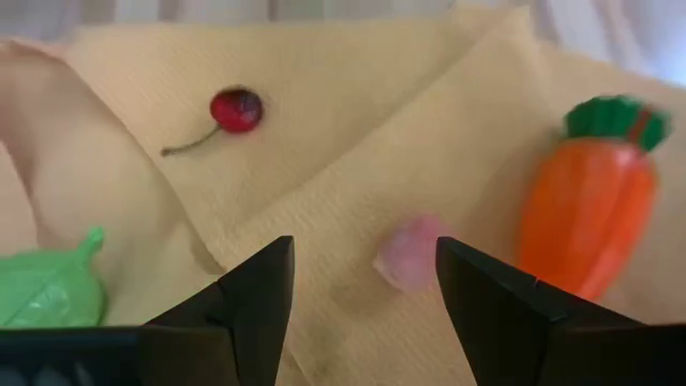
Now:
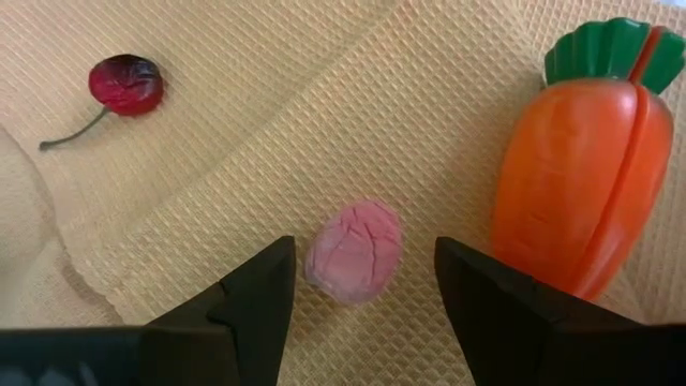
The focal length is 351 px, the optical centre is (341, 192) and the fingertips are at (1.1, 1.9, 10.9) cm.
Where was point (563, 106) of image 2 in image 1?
[578, 157]
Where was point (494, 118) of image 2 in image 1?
[523, 157]
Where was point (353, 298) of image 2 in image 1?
[410, 287]
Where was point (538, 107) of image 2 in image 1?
[559, 155]
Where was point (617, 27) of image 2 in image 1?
[620, 104]
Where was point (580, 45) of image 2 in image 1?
[593, 113]
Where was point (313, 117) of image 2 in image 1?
[387, 148]
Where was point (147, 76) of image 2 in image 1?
[252, 106]
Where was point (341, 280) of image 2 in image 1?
[403, 272]
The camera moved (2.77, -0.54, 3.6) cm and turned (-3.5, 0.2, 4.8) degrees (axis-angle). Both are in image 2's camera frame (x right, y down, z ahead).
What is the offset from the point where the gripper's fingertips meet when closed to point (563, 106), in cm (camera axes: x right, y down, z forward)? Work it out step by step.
Same point in image 1: (578, 157)
Lens distortion: small, but the shift is too small to rely on once the turn is undone
Estimated depth ≈ 9.4 cm
Right of the camera = (x - centre x) * depth / focal length = (563 - 341) * 9.4 / 351 = 5.9 cm
Down from the camera = (y - centre y) * depth / focal length = (106 - 192) * 9.4 / 351 = -2.3 cm
Offset = (right, down, depth) - fingertips = (5.9, -2.3, 9.4) - (1.1, 1.9, 10.9) = (4.8, -4.2, -1.5) cm
Between the fingers? no
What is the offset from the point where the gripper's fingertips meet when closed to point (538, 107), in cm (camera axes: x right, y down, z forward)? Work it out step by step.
Same point in image 1: (559, 155)
Lens distortion: small, but the shift is too small to rely on once the turn is undone
Estimated depth ≈ 10.0 cm
Right of the camera = (x - centre x) * depth / focal length = (538 - 341) * 10.0 / 351 = 5.6 cm
Down from the camera = (y - centre y) * depth / focal length = (107 - 192) * 10.0 / 351 = -2.4 cm
Offset = (right, down, depth) - fingertips = (5.6, -2.4, 10.0) - (1.1, 1.9, 10.9) = (4.5, -4.3, -0.9) cm
Between the fingers? no
